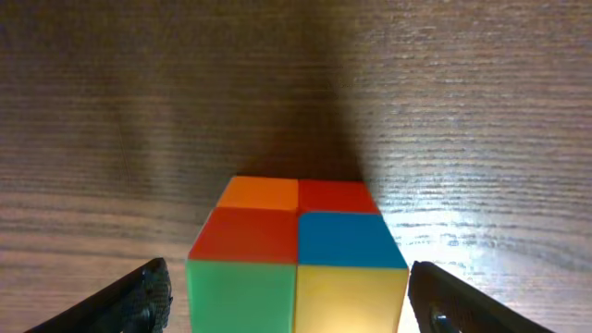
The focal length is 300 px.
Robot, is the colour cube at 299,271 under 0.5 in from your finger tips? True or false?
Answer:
False.
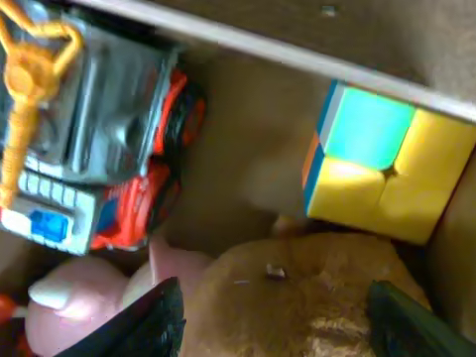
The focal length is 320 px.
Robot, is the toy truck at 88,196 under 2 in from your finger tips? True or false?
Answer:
False.
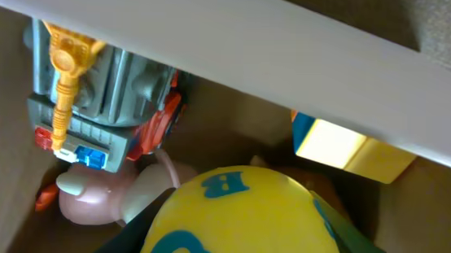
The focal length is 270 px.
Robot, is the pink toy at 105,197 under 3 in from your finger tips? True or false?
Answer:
False.
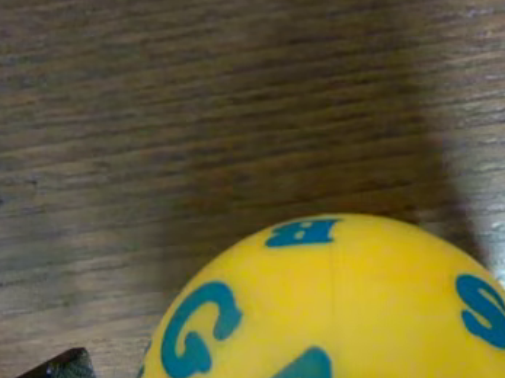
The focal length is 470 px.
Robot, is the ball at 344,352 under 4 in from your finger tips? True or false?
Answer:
True.
